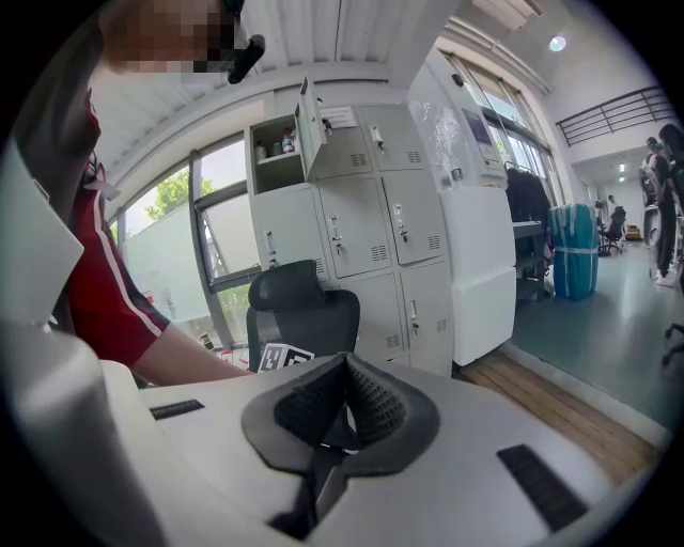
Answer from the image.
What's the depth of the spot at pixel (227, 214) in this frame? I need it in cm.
136.1 cm
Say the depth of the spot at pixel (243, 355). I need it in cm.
124.0 cm
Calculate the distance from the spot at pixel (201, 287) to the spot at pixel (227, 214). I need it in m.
0.796 m
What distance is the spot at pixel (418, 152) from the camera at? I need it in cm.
68.5 cm
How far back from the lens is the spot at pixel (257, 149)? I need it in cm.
67.5 cm
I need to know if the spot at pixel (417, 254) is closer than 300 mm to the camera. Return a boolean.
false
